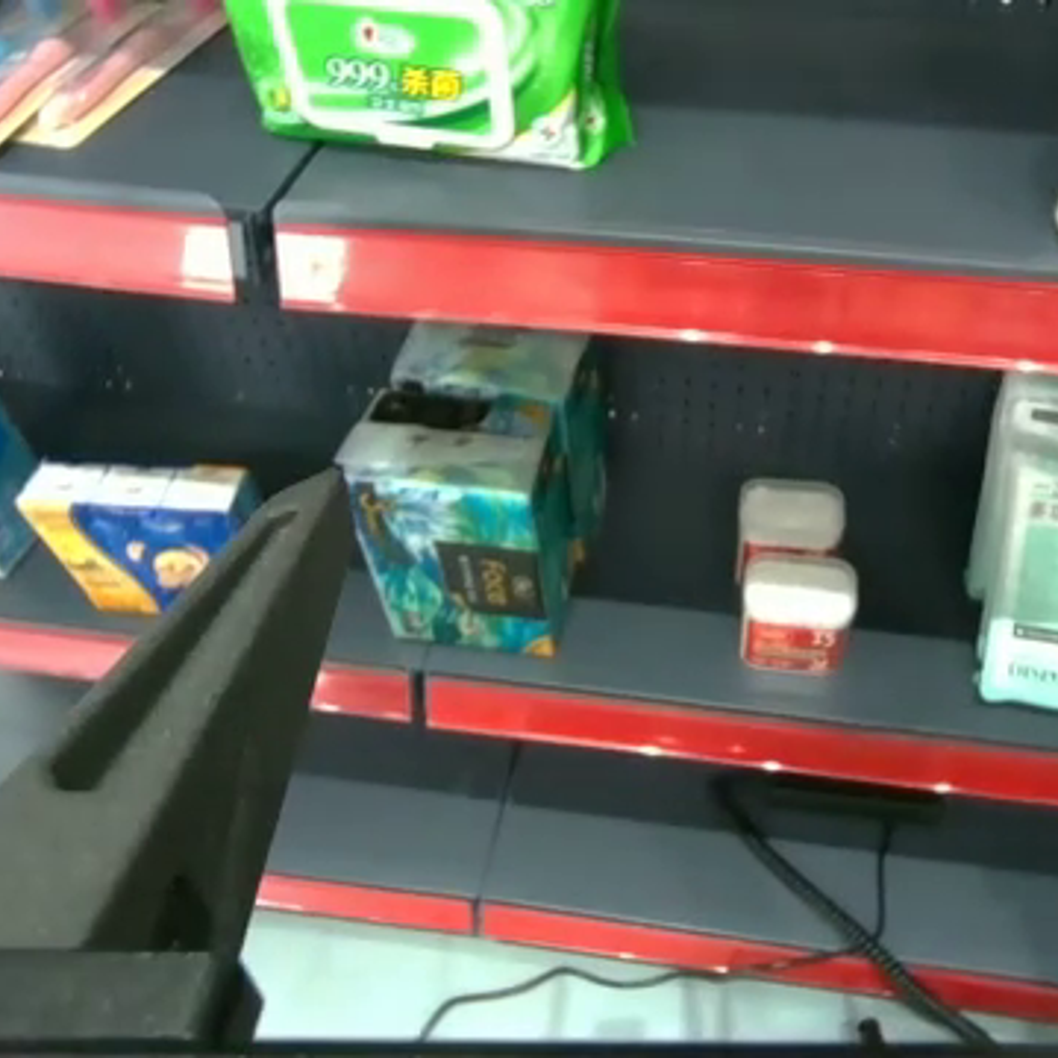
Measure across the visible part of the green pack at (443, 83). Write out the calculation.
True size ≈ 17.9 cm
Edges: (254, 83), (618, 83)
Size in pixels = 618 - 254 = 364 px
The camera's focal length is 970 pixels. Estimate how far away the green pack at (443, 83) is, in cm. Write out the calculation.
Distance = focal length * true size / size in pixels = 970 * 17.9 / 364 = 47.7 cm
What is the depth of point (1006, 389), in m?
0.768
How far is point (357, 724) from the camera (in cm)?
107.5
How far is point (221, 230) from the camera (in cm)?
45.0
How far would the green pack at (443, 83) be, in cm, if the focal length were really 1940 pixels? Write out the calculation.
Distance = focal length * true size / size in pixels = 1940 * 17.9 / 364 = 95.4 cm
